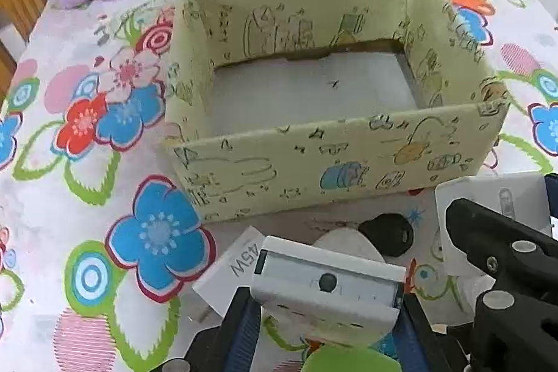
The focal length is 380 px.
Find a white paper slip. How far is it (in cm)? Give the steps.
Location: (233, 270)
Endpoints: (207, 302), (262, 242)
Span in the image = sqrt((262 - 207)^2 + (302 - 242)^2) = 81 px
Physical span ≈ 5.1 cm
Distance from the camera = focal length * physical span / span in the image = 380 * 5.1 / 81 = 23.9 cm
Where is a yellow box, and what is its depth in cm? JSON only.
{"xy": [314, 11], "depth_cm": 27.2}
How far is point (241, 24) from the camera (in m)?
0.266
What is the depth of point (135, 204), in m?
0.261
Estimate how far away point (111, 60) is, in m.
0.325
